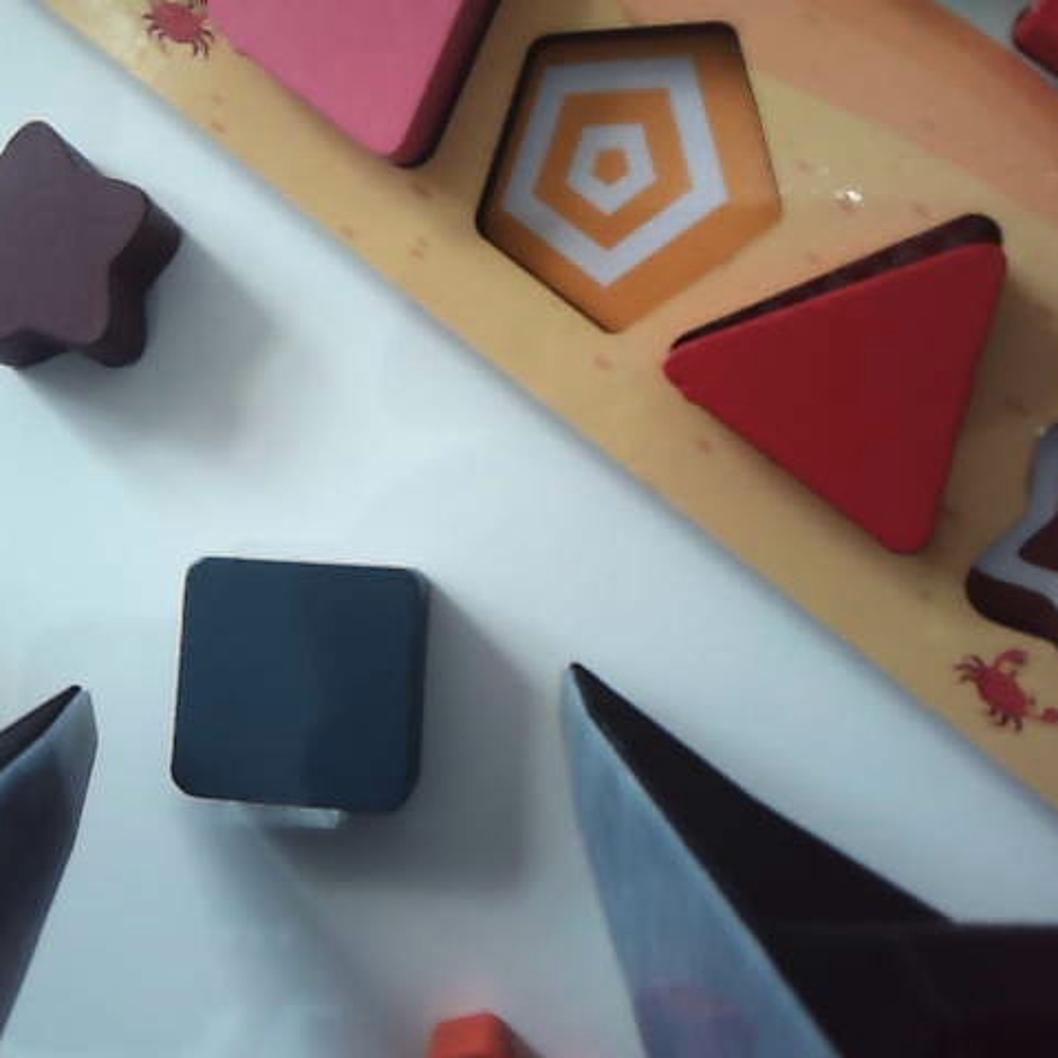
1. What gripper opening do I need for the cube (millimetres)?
33 mm
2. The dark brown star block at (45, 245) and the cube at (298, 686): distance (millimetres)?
71 mm
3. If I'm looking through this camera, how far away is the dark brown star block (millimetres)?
141 mm
